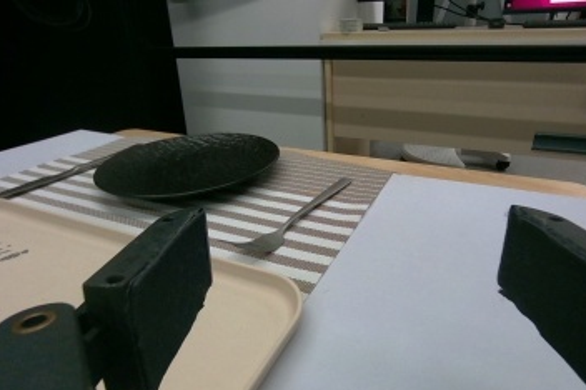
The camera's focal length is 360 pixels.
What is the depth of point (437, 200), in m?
0.360
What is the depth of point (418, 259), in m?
0.276
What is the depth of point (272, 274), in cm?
24.4
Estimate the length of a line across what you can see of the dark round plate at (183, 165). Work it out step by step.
Physical size ≈ 20.0 cm
Opposite edges: (96, 184), (277, 148)
Size in the image = √((277 - 96)² + (184 - 148)²) = 185 px
